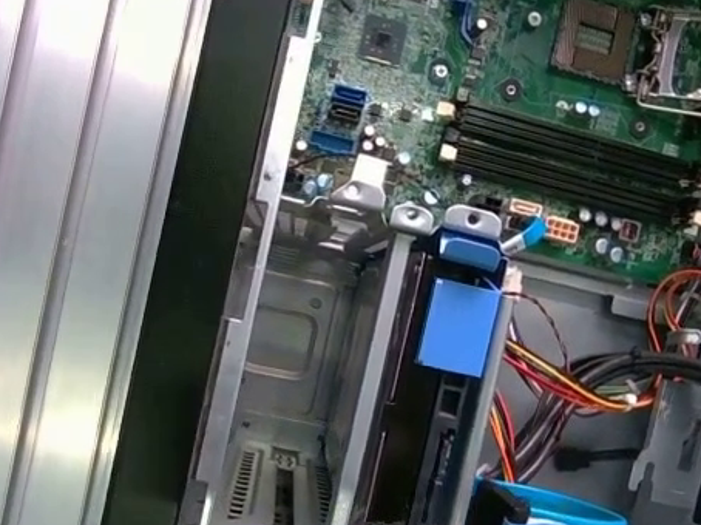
[request] Find the distance between the spot at pixel (144, 220) and the camera. In cm, please. Roughly is fine.
[reply] ~33cm
[request] Which lies at the greater depth: the green motherboard at (567, 42) or the disk at (451, 382)?
[reply] the green motherboard
[request] What is the depth value of the spot at pixel (389, 213) (cm)? Roughly is fine.
[reply] ~18cm
[request] Depth reading at the spot at pixel (484, 2) (cm)? Roughly is fine.
[reply] ~33cm
